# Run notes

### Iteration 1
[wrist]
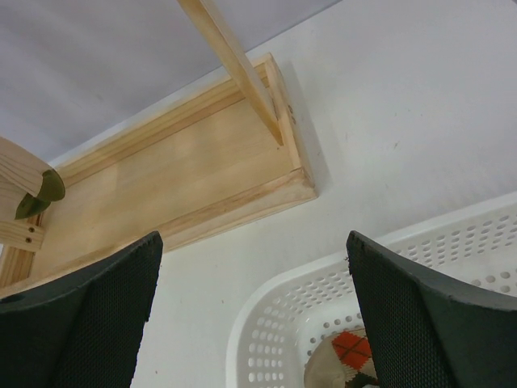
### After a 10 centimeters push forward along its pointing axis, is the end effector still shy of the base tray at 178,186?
yes

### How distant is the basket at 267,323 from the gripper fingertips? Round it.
18 centimeters


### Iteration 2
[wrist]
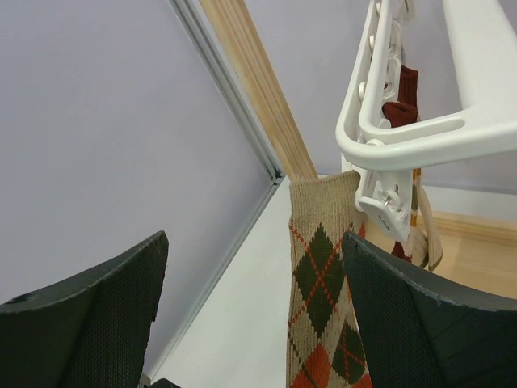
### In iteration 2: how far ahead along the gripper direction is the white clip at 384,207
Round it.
3 centimeters

